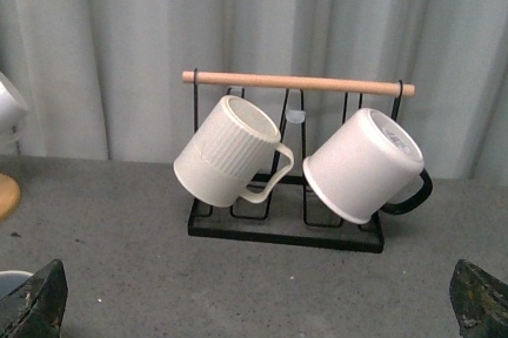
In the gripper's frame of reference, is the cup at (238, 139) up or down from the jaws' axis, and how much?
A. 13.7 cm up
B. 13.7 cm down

B

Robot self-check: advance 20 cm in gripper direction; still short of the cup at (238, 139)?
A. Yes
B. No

A

